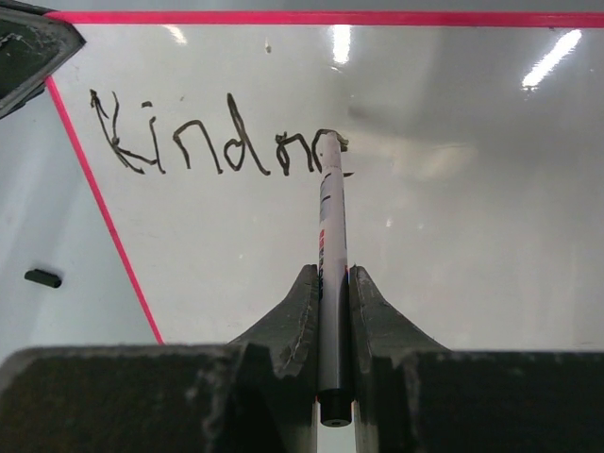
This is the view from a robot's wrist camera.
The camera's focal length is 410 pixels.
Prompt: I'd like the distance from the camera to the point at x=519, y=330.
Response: 258 mm

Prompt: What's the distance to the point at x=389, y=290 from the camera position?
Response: 271 mm

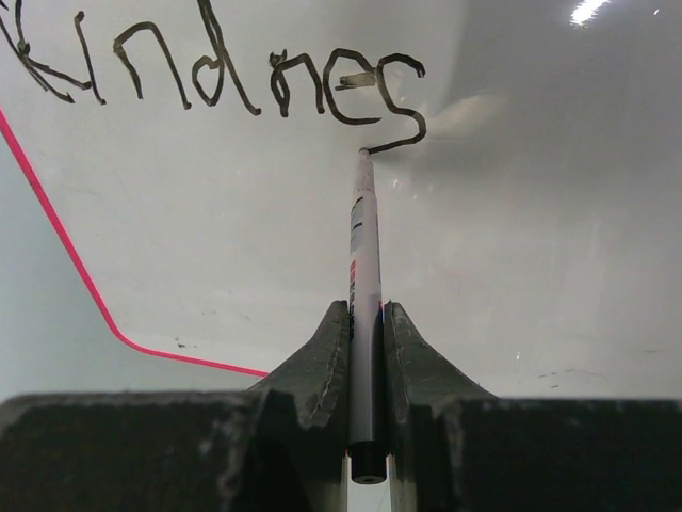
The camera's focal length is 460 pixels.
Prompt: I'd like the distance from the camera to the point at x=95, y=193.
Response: 245 mm

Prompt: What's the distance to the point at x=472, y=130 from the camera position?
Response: 176 mm

